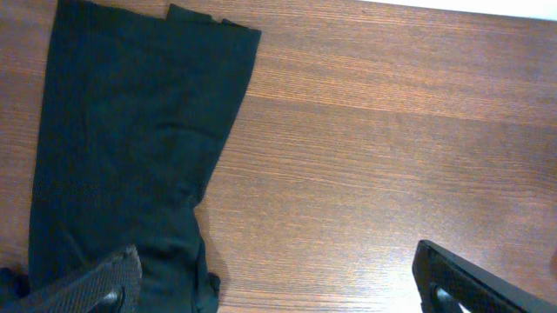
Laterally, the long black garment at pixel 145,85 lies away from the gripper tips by 171 mm to the left.
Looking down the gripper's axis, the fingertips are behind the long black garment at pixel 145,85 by 293 mm.
